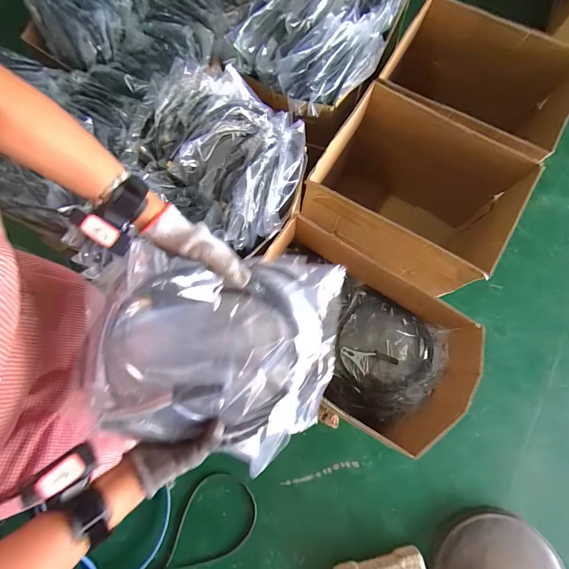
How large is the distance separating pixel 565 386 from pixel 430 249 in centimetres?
89.8

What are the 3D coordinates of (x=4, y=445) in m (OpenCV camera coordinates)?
(-0.378, 0.217, 0.415)

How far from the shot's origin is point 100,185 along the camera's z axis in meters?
0.334

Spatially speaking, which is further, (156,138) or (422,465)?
(422,465)

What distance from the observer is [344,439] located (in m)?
1.067

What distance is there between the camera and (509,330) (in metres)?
1.140

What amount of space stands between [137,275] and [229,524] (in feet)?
3.406

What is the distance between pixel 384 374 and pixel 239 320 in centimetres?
51.7

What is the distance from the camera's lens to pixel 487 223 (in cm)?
94.4

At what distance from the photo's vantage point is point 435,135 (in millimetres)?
843

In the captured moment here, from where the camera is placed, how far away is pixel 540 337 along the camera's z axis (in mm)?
1146

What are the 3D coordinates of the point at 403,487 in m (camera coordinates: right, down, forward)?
(0.393, 0.667, 1.012)

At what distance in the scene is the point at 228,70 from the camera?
0.664 meters

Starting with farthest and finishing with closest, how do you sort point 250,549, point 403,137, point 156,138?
point 250,549 > point 403,137 > point 156,138

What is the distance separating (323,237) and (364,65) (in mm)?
425

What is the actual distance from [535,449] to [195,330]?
4.063 feet

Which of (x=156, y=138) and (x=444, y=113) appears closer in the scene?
(x=156, y=138)

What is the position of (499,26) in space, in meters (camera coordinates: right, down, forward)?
(0.590, -0.705, 0.843)

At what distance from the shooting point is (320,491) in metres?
1.044

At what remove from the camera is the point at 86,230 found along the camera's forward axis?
1.177 ft

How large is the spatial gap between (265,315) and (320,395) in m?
0.145

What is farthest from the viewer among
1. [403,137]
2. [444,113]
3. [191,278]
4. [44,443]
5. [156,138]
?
[403,137]

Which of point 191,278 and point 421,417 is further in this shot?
point 421,417
